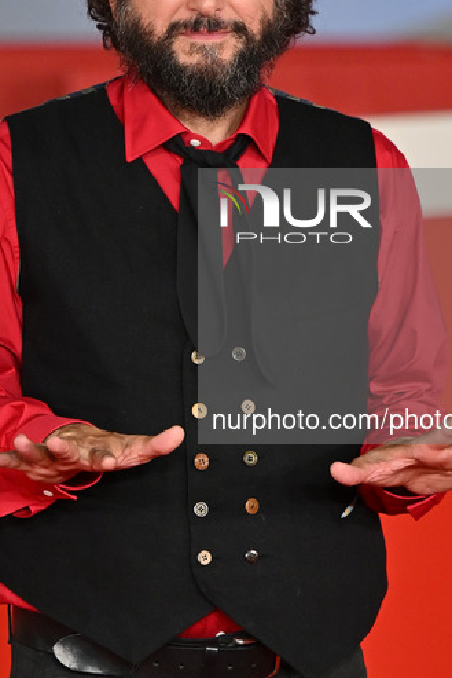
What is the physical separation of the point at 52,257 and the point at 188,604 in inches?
16.7

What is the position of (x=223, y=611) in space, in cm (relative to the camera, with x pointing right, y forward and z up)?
(0, 325, -31)

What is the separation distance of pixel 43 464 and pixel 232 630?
43cm

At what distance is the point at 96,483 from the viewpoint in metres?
3.31

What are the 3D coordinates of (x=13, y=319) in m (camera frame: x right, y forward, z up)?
(-0.25, 3.36, 0.02)

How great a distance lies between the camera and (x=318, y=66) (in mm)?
5558

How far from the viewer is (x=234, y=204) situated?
136 inches

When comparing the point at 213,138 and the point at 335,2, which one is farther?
the point at 335,2

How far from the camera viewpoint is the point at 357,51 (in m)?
6.18

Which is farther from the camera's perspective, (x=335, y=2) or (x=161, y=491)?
(x=335, y=2)

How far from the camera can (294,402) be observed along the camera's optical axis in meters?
3.37

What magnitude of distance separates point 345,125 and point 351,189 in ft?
0.43

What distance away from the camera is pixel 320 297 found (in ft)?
11.2

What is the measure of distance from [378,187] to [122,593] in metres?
0.62

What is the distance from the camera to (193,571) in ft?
10.6

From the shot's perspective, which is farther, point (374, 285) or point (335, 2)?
point (335, 2)

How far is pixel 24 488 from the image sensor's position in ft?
10.5

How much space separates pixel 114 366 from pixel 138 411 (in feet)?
0.19

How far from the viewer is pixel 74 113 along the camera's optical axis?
11.4ft

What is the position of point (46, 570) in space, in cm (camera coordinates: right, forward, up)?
(-21, 329, -26)

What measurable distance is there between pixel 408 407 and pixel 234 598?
0.32m
